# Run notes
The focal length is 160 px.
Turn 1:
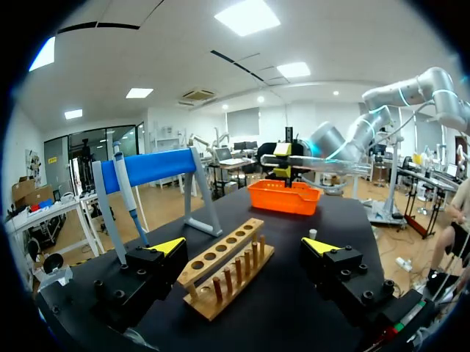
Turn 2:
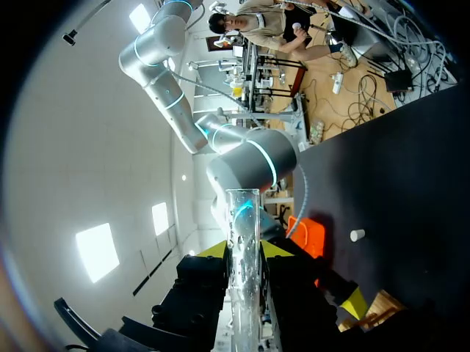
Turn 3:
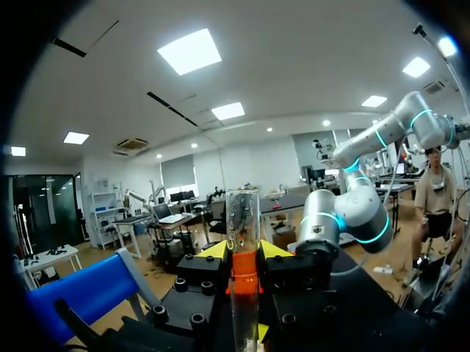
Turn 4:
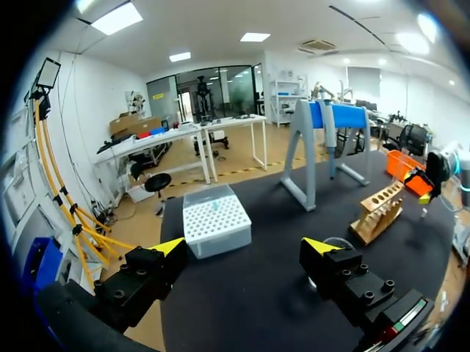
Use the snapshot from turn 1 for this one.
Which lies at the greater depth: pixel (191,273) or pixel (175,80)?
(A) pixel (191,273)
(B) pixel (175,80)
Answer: B
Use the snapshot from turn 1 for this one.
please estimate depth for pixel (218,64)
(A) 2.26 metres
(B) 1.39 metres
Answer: A
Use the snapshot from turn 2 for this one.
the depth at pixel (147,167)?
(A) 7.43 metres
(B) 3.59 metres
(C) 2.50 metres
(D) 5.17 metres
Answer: C
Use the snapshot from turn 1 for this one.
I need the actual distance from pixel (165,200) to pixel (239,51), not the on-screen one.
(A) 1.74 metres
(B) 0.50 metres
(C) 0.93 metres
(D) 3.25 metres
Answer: D
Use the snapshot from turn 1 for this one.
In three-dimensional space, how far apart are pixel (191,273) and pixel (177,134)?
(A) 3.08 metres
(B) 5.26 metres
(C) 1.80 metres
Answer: B
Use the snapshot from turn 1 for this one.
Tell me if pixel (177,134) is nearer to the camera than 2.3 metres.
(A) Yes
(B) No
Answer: B
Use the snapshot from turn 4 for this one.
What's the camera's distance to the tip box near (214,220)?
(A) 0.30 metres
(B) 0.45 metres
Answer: A
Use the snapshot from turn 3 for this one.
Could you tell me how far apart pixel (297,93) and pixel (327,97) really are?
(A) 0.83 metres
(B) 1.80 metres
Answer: A
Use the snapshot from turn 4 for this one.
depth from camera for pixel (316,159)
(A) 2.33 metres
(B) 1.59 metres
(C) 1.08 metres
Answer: A
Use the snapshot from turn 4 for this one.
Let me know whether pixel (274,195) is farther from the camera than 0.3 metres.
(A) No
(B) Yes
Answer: B
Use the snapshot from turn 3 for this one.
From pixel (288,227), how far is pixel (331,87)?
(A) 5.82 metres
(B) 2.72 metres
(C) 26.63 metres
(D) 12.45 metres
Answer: B
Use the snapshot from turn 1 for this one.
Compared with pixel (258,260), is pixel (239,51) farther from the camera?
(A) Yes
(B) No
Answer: A
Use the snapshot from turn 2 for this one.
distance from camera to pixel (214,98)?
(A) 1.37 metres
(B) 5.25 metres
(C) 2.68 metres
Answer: B
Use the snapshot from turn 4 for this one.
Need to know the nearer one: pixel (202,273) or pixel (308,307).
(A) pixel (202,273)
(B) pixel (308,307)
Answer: B
